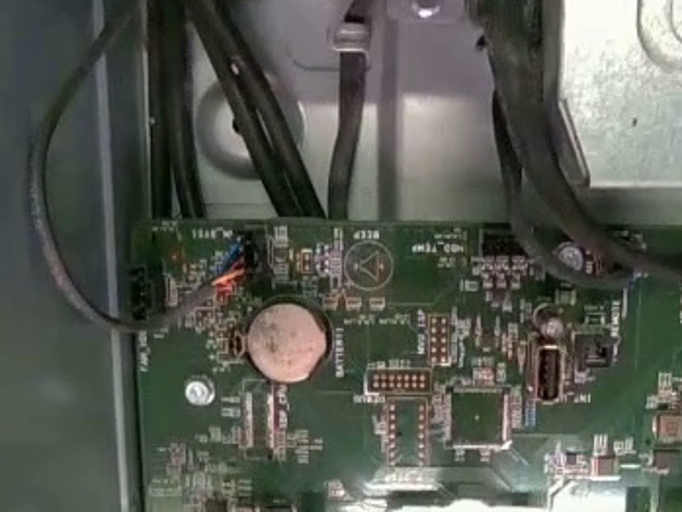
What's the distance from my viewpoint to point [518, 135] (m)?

0.13 m.

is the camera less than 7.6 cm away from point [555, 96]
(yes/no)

No.

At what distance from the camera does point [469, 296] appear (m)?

0.20 m.

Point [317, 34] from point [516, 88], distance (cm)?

10 cm.

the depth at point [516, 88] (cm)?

12 cm.

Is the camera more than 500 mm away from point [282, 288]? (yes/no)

No.

